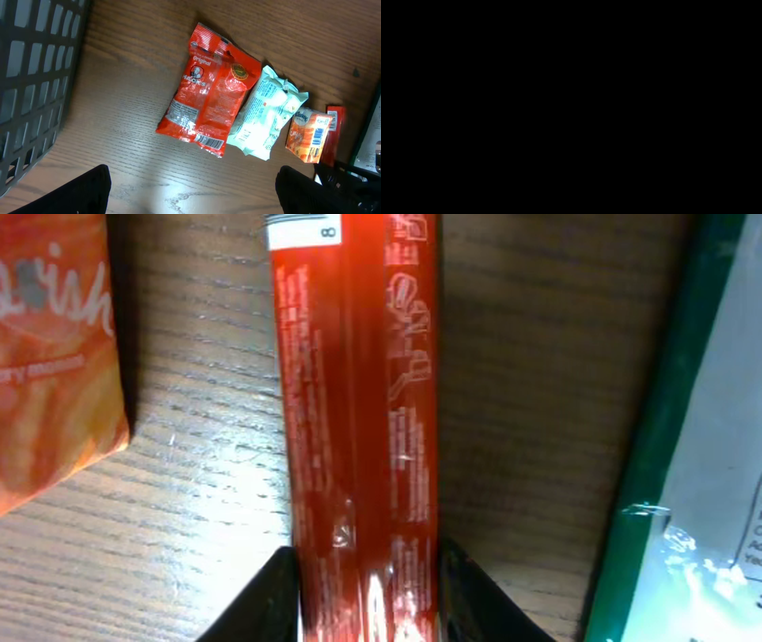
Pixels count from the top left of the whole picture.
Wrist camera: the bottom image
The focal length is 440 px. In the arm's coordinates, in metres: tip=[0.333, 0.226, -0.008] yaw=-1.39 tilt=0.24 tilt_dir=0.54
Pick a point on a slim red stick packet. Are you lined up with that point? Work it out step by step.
Slim red stick packet: pixel (362, 381)
Going straight down, the gripper lands at: (355, 581)
Error right in the image ≈ 0.002 m
Error up in the image ≈ 0.043 m
Image right, in the arm's axes = (cos(yaw), sin(yaw)) = (cos(-1.39), sin(-1.39)) = (0.180, -0.984)
Image up, in the arm's axes = (-sin(yaw), cos(yaw)) = (0.984, 0.180)
Move = error right × image right + error up × image up = 0.002 × (0.180, -0.984) + 0.043 × (0.984, 0.180) = (0.043, 0.006) m
New position = tip + move = (0.333, 0.226) + (0.043, 0.006) = (0.376, 0.232) m
Length of the move = √(0.043² + 0.006²) = 0.043 m
Lined up (within 0.02 m)? 0.043 ≥ 0.02, so no
